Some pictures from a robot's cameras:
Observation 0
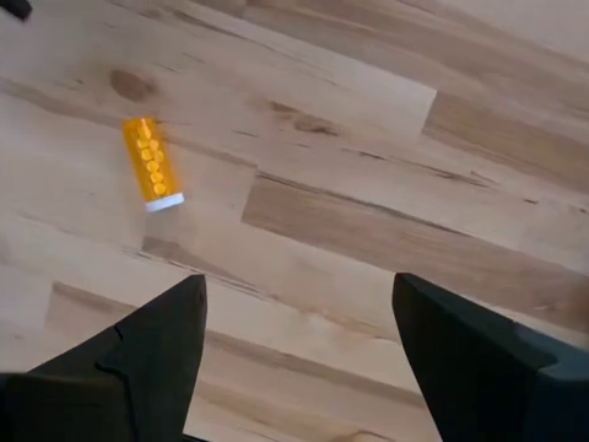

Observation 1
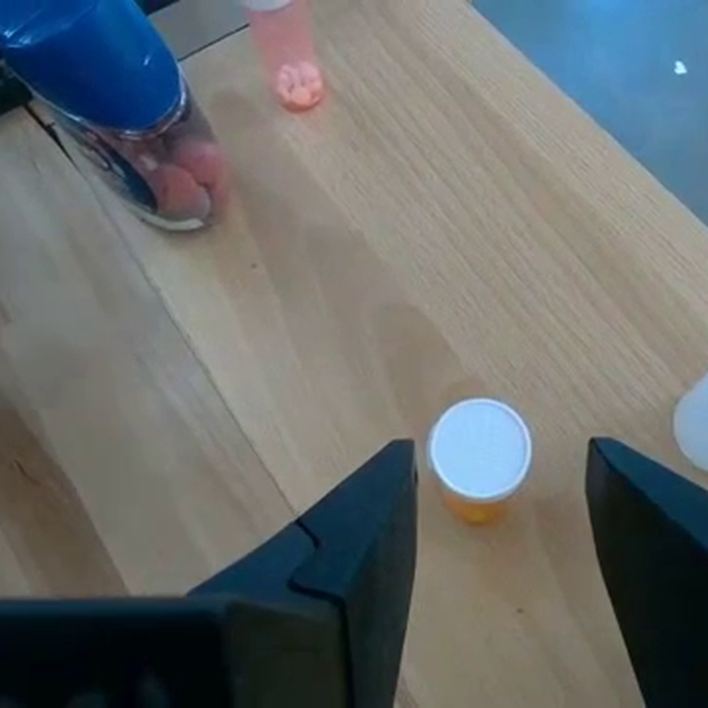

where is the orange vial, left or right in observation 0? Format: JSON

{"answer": "left"}

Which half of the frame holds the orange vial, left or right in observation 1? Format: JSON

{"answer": "right"}

